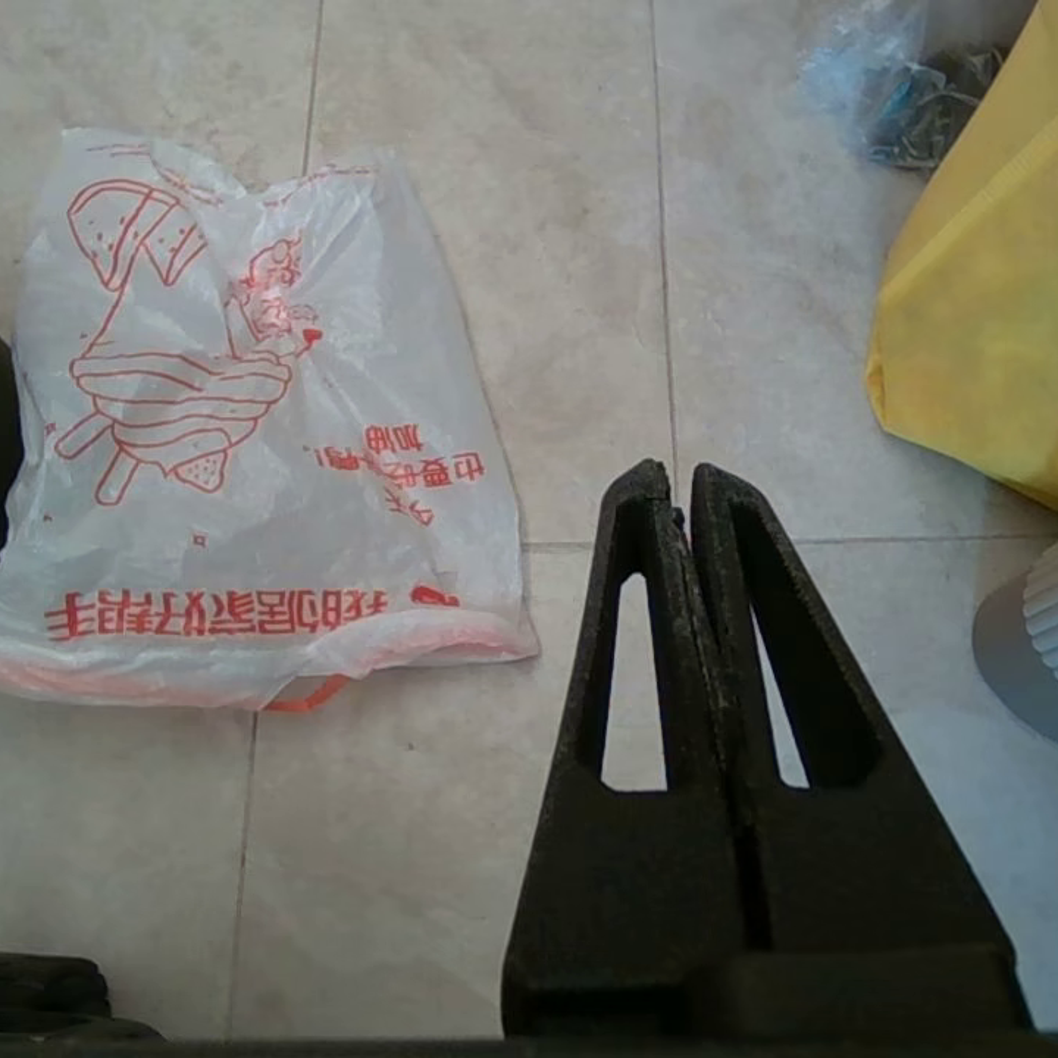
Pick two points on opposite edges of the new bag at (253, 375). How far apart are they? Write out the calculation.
True size ≈ 37.3 cm
Endpoints: (223, 707), (271, 185)
Size in the image = √((271 − 223)² + (707 − 185)²) = 524 px
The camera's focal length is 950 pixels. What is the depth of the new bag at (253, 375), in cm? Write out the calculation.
Distance = focal length × true size / size in the image = 950 × 37.3 / 524 = 67.6 cm
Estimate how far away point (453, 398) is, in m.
0.692
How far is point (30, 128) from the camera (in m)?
0.812
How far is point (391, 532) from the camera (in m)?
0.655
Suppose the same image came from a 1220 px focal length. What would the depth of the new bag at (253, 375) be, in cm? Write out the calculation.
Distance = focal length × true size / size in the image = 1220 × 37.3 / 524 = 86.8 cm
